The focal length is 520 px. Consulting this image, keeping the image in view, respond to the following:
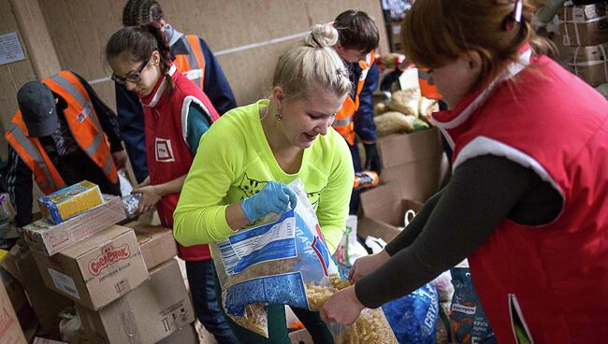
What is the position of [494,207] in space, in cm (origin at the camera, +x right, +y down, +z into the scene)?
(30, 6, 82)

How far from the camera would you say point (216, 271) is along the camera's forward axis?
1.44m

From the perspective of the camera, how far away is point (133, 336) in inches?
72.3

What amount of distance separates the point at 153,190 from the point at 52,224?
0.34 meters

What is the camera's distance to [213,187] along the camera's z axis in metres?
1.31

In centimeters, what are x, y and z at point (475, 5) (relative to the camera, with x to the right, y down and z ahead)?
(27, -26, 81)

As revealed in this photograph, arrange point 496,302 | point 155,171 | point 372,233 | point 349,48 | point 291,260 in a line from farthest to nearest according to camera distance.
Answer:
point 372,233, point 349,48, point 155,171, point 291,260, point 496,302

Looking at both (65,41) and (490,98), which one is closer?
(490,98)

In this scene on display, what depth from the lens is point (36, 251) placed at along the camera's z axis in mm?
1817

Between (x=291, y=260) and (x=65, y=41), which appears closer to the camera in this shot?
(x=291, y=260)

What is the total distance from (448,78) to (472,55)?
0.07 meters

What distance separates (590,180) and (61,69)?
8.84 feet

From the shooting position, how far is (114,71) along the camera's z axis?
1812 mm

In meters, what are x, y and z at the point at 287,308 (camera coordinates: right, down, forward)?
(-0.07, 0.55, 2.07)

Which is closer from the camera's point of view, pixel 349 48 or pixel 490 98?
pixel 490 98

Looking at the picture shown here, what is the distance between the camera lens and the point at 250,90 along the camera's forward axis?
3.08 meters

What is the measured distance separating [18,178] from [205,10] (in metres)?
1.35

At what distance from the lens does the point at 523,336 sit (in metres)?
0.96

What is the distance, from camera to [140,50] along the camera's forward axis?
1.75 metres

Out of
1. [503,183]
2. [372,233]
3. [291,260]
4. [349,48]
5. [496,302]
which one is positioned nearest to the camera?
[503,183]

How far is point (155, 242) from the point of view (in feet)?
6.08

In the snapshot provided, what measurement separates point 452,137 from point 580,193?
23 cm

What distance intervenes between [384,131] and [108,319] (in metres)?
1.80
